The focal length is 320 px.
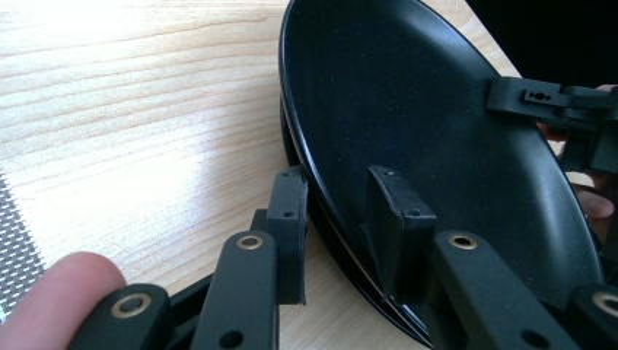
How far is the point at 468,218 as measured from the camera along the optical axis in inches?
7.21

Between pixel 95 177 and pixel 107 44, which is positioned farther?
pixel 107 44

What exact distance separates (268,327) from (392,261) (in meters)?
0.038

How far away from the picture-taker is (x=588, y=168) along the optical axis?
20.8 centimetres

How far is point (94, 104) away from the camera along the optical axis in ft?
0.421

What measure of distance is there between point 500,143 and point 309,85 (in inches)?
5.94

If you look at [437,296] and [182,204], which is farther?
[182,204]

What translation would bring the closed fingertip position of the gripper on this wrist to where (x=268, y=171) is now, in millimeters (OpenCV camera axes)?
(-29, -9, 43)

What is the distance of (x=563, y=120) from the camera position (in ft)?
0.677

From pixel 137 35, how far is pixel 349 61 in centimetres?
10.8

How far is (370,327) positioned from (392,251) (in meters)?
0.089

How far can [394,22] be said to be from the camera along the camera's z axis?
204 millimetres

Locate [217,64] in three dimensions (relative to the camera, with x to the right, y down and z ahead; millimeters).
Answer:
(-49, -59, 168)

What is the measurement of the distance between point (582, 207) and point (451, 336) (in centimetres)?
19.4

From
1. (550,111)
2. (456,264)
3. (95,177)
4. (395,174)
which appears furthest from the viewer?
(550,111)

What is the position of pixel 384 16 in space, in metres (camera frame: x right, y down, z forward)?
(0.047, -0.100, 0.200)

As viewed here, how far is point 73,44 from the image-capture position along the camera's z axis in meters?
0.134

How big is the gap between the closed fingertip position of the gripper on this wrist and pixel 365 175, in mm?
41

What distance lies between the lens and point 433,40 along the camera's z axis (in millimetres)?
216

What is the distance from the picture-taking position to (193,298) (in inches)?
2.59

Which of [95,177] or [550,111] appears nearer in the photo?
[95,177]

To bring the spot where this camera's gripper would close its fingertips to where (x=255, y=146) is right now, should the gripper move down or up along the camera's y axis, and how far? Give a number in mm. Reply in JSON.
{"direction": "up", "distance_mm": 22}

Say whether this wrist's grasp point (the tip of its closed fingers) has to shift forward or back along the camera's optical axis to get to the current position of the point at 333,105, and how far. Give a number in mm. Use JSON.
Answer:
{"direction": "forward", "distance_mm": 44}

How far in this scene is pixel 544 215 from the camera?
0.641ft

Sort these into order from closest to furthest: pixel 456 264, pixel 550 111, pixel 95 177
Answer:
pixel 456 264
pixel 95 177
pixel 550 111

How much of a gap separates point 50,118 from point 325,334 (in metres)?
0.139

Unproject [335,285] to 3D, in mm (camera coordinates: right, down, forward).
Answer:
(13, 51, 148)
